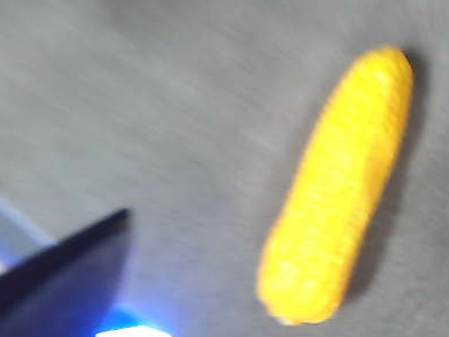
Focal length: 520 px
Please check if the corn's width goes beyond 0.05 m.
a) No b) Yes
Answer:
a
How long does the corn measure from end to end?
a) 0.137 m b) 0.073 m
Answer:
a
